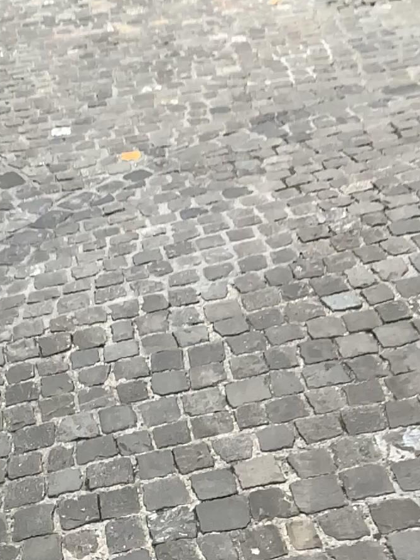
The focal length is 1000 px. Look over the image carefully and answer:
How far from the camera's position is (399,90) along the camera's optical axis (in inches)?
175

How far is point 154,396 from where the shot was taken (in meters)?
2.50

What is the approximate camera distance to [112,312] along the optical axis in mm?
2889

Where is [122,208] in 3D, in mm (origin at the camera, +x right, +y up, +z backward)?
(-311, 254, -3544)

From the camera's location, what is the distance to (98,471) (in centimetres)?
228

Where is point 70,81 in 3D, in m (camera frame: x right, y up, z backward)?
(-0.69, 0.98, -4.95)

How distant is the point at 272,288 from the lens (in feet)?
9.44

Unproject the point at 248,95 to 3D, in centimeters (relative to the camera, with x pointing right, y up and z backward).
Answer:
(17, 83, -458)

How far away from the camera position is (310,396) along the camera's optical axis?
7.94 ft

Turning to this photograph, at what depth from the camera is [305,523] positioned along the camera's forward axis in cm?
205

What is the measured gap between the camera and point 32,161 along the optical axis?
406 cm

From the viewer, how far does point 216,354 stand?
2626 mm
